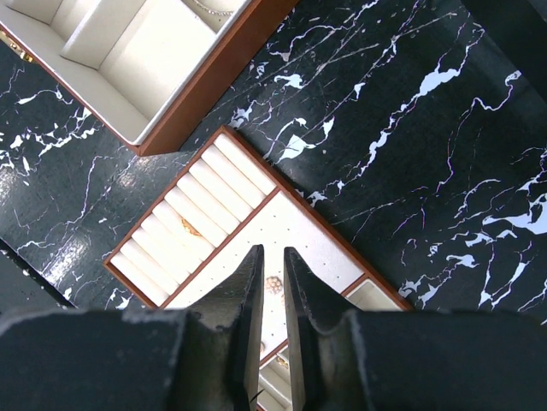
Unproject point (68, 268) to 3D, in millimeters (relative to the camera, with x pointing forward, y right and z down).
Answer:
(310, -195, 55)

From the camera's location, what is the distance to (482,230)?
0.25 meters

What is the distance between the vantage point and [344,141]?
0.25 m

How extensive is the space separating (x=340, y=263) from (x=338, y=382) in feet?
0.68

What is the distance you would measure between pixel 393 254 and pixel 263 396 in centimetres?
16.5

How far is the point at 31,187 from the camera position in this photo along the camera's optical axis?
297mm

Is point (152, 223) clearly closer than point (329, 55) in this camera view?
No

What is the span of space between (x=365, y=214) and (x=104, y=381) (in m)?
0.25

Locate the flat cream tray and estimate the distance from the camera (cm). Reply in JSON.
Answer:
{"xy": [308, 224], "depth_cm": 24.6}

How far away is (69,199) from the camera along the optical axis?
294 mm

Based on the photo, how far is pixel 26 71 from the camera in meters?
0.27

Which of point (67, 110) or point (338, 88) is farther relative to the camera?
point (67, 110)

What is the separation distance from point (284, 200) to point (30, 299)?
0.897ft

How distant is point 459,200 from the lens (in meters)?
0.25

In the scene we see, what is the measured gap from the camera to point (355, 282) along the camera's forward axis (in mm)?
251

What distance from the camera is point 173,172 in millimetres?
276

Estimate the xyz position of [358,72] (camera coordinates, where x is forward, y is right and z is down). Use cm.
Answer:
(24.0, 5.9, -9.8)

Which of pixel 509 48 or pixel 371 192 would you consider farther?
pixel 371 192
